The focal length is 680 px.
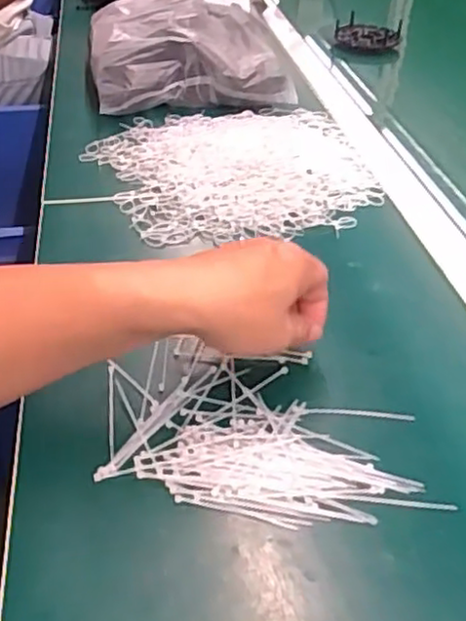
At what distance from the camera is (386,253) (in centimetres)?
62.2

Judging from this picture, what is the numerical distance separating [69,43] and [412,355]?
76.9 cm

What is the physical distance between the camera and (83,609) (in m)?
0.38

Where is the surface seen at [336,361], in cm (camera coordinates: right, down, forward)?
(7.3, 3.3, 52.1)

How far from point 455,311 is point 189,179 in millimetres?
274

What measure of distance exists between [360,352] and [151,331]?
18.6cm

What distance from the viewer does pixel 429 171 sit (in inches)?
29.11

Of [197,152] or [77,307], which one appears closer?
[77,307]

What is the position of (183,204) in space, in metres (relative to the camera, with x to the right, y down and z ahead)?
(-0.047, -0.103, 0.653)

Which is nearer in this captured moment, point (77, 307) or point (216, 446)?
point (77, 307)

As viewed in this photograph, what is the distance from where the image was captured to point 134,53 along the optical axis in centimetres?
78.8

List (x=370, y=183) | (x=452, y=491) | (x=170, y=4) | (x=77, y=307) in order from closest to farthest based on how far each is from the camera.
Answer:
(x=77, y=307) → (x=452, y=491) → (x=370, y=183) → (x=170, y=4)

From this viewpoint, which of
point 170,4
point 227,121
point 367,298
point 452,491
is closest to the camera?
point 452,491

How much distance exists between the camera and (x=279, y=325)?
0.43 m

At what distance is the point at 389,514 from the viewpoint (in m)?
0.43

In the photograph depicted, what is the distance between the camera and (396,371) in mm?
519

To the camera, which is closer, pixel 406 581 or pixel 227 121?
pixel 406 581

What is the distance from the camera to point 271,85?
31.64 inches

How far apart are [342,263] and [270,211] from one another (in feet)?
0.29

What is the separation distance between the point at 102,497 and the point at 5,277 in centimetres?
14.3

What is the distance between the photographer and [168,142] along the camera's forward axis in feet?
2.41

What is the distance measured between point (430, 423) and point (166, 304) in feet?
0.65

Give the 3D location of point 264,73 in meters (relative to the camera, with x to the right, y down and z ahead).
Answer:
(0.041, -0.291, 0.809)
